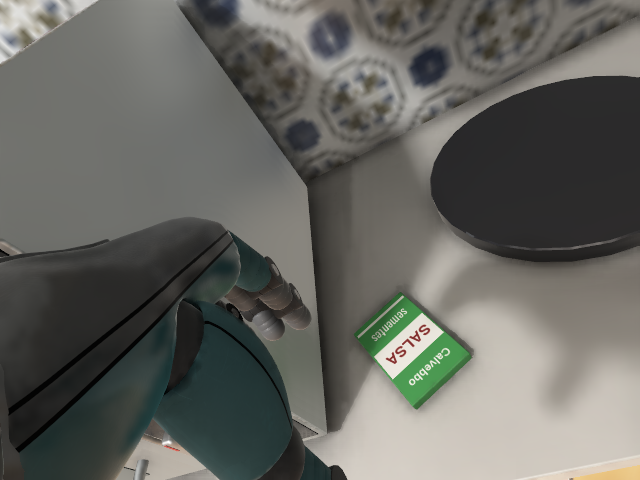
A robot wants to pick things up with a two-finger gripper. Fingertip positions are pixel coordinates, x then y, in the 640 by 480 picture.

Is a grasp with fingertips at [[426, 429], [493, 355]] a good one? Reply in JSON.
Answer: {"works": false, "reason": "misses"}

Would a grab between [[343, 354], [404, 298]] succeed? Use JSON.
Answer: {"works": false, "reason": "off_balance"}

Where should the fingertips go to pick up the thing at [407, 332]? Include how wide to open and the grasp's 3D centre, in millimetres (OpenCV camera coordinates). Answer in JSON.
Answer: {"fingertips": [[375, 376], [441, 315]], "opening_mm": 90, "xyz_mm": [89, 106, 375]}

